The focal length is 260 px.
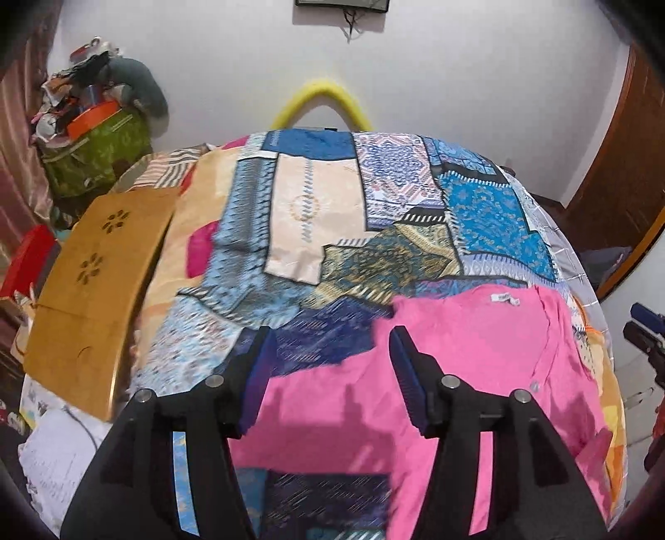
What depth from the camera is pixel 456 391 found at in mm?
68

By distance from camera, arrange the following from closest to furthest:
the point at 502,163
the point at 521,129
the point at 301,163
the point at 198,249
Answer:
the point at 198,249 < the point at 301,163 < the point at 521,129 < the point at 502,163

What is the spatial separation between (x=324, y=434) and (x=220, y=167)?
0.50 m

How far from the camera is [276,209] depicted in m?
0.43

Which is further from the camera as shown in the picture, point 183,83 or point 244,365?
point 183,83

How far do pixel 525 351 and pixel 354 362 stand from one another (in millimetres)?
201

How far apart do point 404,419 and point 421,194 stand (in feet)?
1.38

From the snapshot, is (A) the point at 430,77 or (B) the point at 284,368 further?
(A) the point at 430,77

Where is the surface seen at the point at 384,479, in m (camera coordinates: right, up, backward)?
(0.043, -0.176, -0.157)

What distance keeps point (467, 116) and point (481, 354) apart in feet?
4.72

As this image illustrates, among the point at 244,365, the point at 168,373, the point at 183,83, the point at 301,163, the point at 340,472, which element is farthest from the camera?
the point at 183,83

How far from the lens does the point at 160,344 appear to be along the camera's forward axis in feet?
0.79

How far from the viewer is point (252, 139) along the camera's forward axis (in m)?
0.52

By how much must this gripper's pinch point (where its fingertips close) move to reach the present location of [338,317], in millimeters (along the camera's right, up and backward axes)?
(7, -20, -149)

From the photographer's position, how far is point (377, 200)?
44.7 cm

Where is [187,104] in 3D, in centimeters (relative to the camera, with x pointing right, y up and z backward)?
(-74.5, 84.4, -95.6)

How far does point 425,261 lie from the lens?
36.9 centimetres

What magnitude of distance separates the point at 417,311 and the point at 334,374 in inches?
4.36

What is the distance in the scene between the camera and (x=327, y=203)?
0.45 m

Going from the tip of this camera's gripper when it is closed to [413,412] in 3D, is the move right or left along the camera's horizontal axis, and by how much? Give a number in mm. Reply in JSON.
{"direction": "right", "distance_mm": 28}

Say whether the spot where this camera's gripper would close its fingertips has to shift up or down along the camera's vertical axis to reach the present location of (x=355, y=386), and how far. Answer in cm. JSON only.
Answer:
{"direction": "down", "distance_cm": 7.3}

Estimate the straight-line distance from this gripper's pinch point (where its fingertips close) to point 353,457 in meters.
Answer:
0.13

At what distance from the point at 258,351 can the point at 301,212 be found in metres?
0.37

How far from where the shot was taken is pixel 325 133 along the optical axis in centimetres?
57.1

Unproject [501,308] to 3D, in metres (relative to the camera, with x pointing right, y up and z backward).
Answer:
(0.214, -0.050, -0.272)

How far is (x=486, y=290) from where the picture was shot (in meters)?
0.29

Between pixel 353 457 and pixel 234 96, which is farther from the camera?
pixel 234 96
